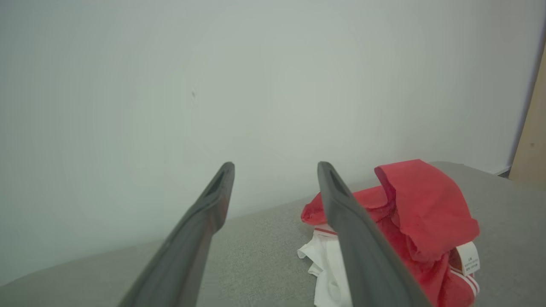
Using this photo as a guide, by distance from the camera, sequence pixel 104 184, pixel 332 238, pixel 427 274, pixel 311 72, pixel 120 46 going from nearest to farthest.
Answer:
pixel 427 274 → pixel 332 238 → pixel 120 46 → pixel 104 184 → pixel 311 72

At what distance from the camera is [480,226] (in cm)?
31.8

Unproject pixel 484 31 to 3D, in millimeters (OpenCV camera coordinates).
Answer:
(746, -466, 675)

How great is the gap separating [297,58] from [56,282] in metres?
0.648

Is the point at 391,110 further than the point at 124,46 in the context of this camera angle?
Yes

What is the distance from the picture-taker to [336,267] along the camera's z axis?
25.0cm

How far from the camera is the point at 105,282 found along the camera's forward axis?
0.300 meters

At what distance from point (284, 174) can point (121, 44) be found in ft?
1.557

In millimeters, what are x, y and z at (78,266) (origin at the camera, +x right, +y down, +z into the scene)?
(-341, 181, 343)

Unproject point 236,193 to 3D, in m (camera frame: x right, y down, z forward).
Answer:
(-0.098, 0.083, 0.560)

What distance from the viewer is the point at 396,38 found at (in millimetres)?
581

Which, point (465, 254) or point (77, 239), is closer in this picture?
point (465, 254)

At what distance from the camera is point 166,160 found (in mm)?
485

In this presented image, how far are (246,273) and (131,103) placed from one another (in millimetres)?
414

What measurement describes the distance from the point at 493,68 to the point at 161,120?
46.02 inches

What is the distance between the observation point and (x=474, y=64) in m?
0.709

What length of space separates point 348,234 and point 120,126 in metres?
0.519

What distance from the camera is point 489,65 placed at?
2.410 feet

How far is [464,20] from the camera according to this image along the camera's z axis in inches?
24.93

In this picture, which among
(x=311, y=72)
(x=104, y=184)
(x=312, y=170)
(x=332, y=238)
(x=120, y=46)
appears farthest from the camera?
(x=312, y=170)

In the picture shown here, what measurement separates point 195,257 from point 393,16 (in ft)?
2.461

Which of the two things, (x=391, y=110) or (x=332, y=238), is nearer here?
(x=332, y=238)

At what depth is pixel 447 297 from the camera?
201 millimetres
